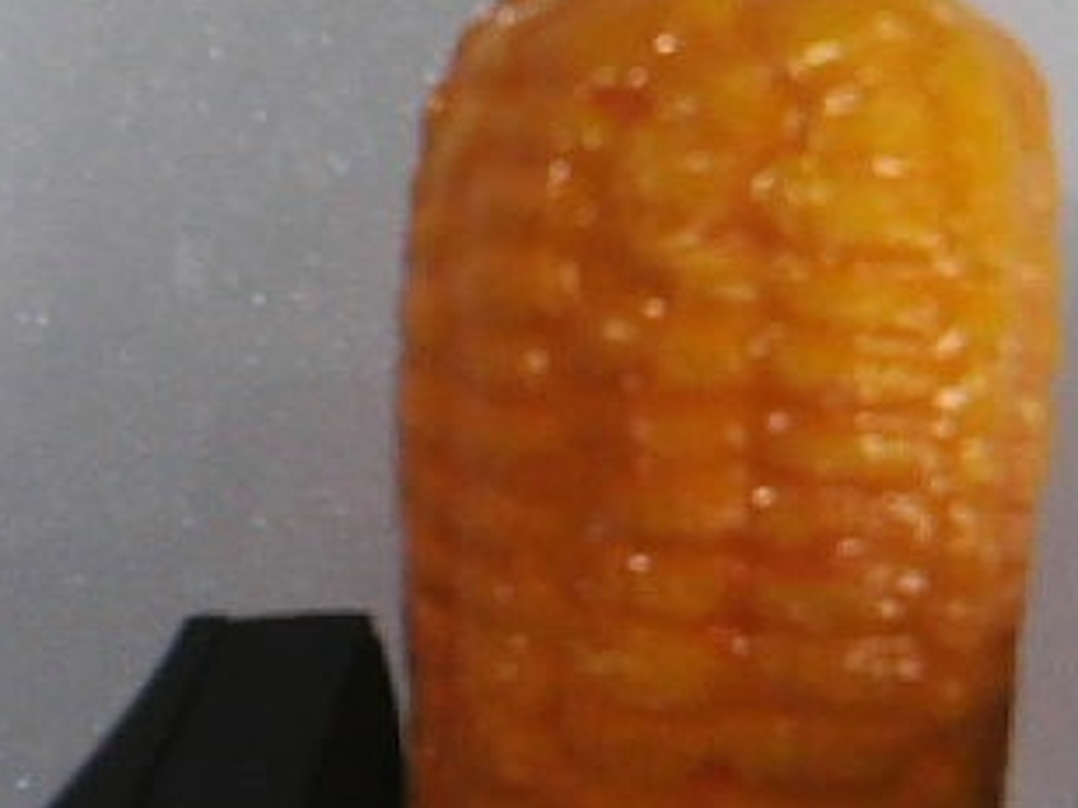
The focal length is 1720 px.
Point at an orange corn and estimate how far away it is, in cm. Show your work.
Pixel: (722, 599)
Edge pixels: (400, 512), (1037, 512)
Span in pixels = 1037 - 400 = 637 px
Actual span ≈ 3.8 cm
Distance = focal length * actual span / span in pixels = 1720 * 3.8 / 637 = 10.3 cm
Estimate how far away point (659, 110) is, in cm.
9.6
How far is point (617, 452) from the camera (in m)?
0.096
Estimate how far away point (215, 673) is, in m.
0.103
